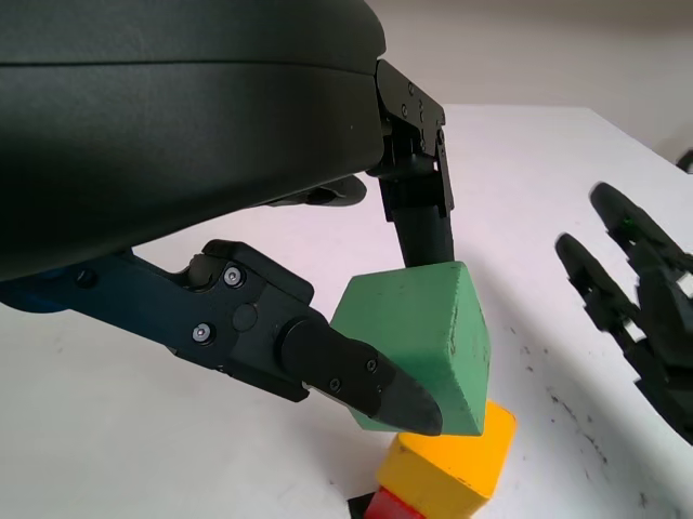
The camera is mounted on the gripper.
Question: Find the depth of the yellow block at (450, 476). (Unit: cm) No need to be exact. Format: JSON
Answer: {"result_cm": 18}

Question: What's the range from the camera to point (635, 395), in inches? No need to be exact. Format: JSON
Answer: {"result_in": 13}

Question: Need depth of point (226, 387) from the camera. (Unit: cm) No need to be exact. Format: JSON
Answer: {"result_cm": 29}

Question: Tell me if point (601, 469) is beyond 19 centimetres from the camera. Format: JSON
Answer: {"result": true}

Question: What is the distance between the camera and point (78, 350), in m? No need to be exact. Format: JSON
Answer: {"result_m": 0.29}

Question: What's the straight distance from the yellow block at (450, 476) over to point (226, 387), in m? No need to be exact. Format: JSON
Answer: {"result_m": 0.17}

